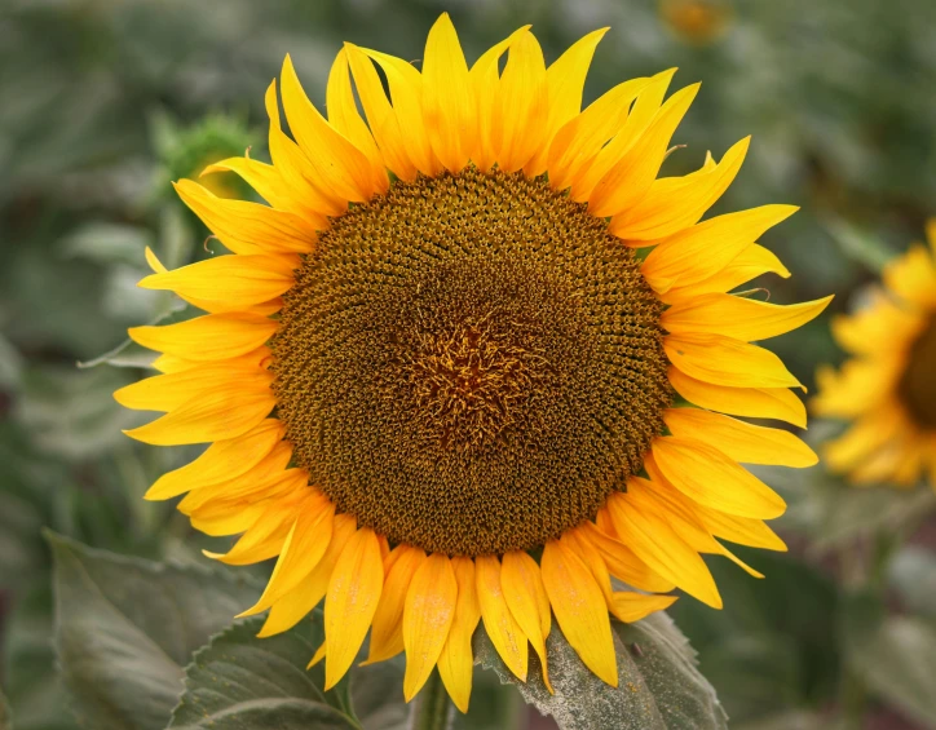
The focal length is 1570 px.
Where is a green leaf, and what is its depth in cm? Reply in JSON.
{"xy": [635, 693], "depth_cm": 50.0}
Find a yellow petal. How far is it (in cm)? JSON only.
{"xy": [740, 317], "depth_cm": 50.4}
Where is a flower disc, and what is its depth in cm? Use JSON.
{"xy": [469, 362], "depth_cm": 51.7}
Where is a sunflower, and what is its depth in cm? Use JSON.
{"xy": [473, 362], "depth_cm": 51.7}
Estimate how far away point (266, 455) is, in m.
0.531
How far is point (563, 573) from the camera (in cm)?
52.0
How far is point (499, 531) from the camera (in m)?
0.521
